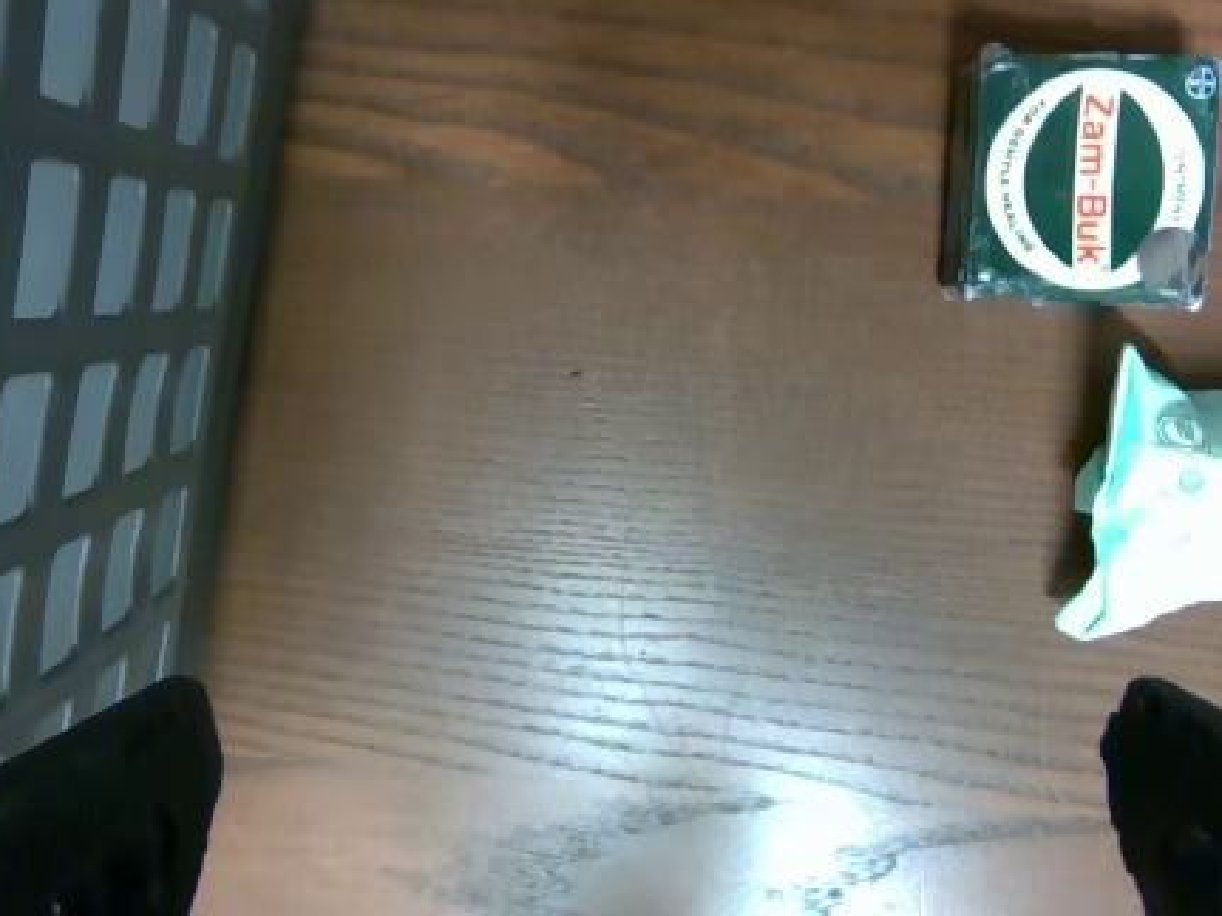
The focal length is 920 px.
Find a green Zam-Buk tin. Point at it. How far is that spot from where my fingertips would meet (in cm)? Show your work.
Where the fingertips would meet: pixel (642, 733), depth ≈ 9.5 cm
Green Zam-Buk tin: pixel (1084, 148), depth ≈ 23.1 cm
Ahead = object depth − fingertip depth = 23.1 − 9.5 = 13.6 cm
Right of the fingertips ≈ 11.0 cm
Down from the fingertips ≈ -9.9 cm
Distance = √(ahead² + right² + down²) = √(13.6² + 11.0² + (-9.9)²) = 20.1 cm
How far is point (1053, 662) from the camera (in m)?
0.272
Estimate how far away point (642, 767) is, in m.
0.283
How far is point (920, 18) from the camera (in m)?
0.255
